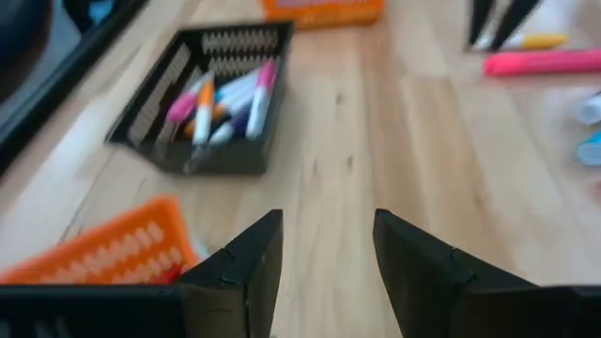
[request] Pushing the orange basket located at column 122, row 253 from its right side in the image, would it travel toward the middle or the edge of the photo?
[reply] the edge
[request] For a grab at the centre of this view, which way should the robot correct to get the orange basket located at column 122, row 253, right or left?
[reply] left
